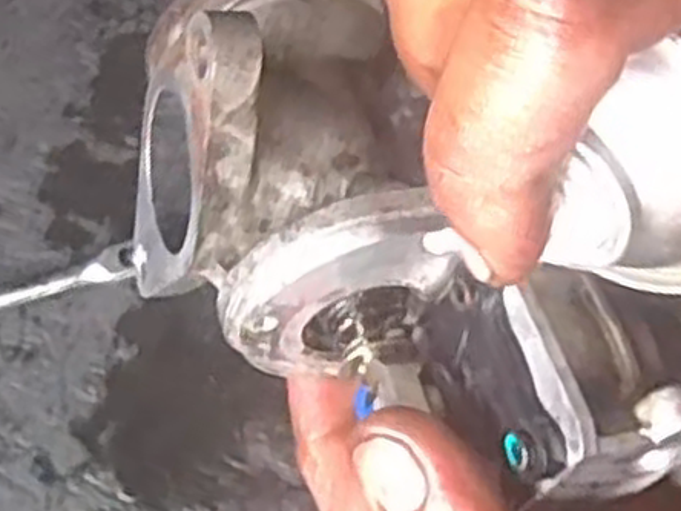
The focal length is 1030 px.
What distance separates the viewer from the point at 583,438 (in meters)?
0.191

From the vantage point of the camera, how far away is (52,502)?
679mm

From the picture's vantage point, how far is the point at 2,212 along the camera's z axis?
0.724 meters

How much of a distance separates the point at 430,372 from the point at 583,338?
3.1 cm

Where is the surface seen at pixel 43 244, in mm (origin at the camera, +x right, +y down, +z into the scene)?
(-208, -8, 718)

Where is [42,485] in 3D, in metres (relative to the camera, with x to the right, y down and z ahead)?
(-0.194, 0.149, 0.681)

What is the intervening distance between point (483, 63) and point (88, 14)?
2.227ft

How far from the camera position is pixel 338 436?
0.799ft

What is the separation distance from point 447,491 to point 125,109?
592 mm

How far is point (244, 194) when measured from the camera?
0.717 feet

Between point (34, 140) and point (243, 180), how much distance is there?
0.563 meters

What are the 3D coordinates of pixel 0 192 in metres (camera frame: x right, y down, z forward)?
(-0.244, -0.045, 0.728)

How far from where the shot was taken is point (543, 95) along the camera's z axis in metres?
0.136

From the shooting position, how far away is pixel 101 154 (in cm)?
73.5

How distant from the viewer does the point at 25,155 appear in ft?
2.413

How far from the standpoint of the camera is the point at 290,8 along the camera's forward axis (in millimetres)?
237

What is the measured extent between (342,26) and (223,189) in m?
0.054
